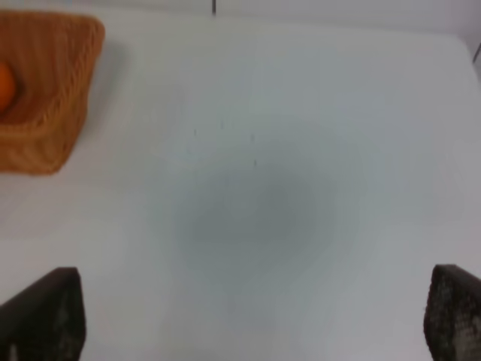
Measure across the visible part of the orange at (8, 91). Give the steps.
Real span ≈ 5.1 cm
Edge pixels: (8, 64), (8, 107)
Span in pixels = 107 - 64 = 43 px
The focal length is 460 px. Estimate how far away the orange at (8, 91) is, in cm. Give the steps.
Distance from the camera = focal length × real span / span in pixels = 460 × 5.1 / 43 = 54.6 cm
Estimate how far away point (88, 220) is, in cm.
45.1
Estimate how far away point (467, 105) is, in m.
0.573
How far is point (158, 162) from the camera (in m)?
0.501
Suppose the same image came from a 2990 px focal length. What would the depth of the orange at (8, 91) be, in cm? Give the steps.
Distance from the camera = focal length × real span / span in pixels = 2990 × 5.1 / 43 = 354.6 cm
